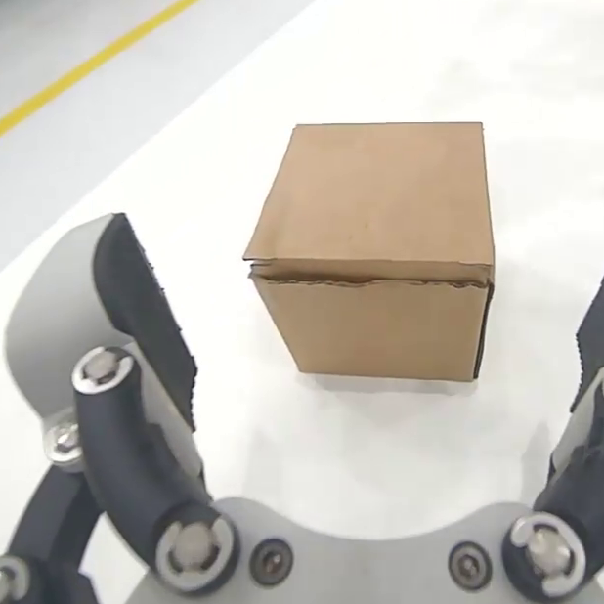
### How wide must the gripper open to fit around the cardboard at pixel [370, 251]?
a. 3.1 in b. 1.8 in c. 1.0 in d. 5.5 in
a

